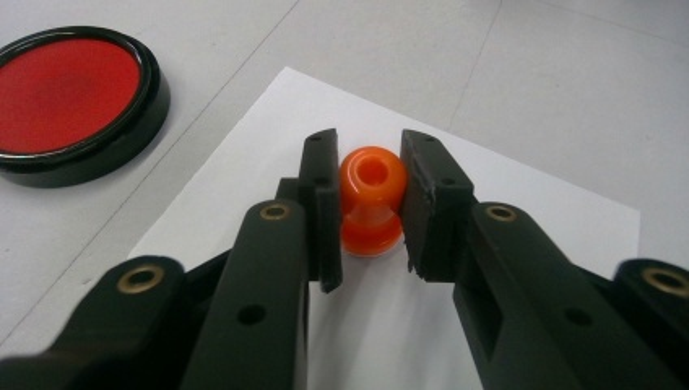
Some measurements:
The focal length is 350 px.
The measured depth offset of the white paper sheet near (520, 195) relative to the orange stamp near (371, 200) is 3.1 cm.
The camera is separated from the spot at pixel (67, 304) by 10.4 cm.
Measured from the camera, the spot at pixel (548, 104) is 14.8 cm away.
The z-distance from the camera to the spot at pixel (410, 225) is 9.3 cm.
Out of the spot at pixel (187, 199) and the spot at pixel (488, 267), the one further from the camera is the spot at pixel (187, 199).
